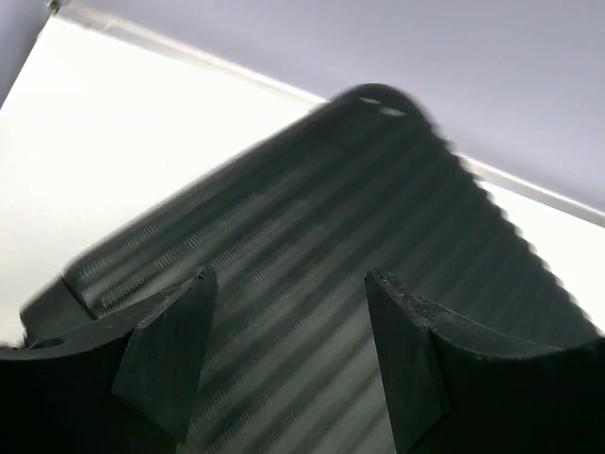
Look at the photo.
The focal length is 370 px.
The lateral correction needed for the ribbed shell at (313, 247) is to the right.
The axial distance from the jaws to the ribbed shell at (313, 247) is 7 cm.
